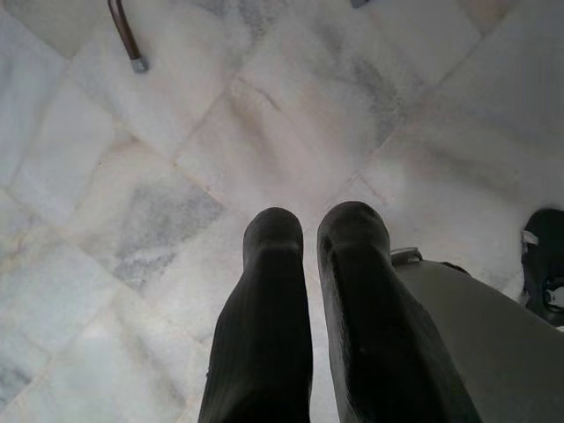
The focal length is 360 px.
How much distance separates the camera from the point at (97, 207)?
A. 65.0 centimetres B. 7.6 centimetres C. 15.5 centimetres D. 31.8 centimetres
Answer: A. 65.0 centimetres
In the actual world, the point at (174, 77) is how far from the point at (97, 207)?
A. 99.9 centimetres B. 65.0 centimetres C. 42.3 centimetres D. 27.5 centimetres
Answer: D. 27.5 centimetres
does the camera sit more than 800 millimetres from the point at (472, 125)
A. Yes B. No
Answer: B. No
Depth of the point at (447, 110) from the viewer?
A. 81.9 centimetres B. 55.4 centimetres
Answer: B. 55.4 centimetres
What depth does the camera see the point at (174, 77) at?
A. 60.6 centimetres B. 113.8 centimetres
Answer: A. 60.6 centimetres
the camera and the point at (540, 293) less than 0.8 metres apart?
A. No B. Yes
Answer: B. Yes
